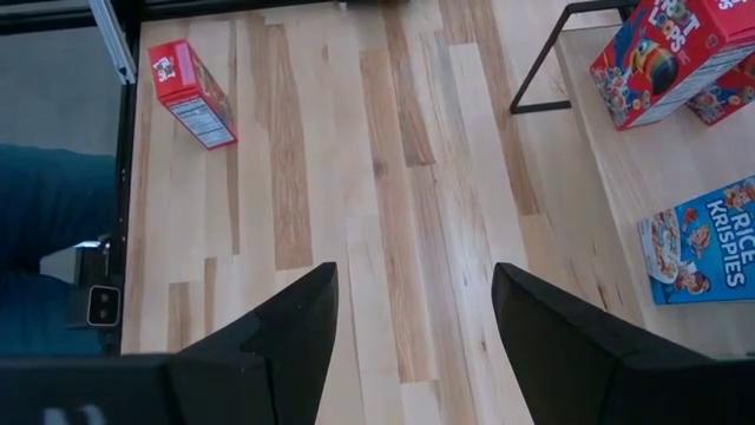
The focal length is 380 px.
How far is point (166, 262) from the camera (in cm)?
47.2
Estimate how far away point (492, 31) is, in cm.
57.0
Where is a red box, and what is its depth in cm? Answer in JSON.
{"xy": [192, 96], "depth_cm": 41.2}
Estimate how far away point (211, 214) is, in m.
0.49
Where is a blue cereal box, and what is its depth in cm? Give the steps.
Position in the image: (698, 235)
Endpoints: (696, 198), (703, 301)
Span in pixels = √((703 - 696)² + (301 - 198)²) = 103 px
True span ≈ 7.2 cm
Depth = focal length × true span / span in pixels = 380 × 7.2 / 103 = 26.6 cm
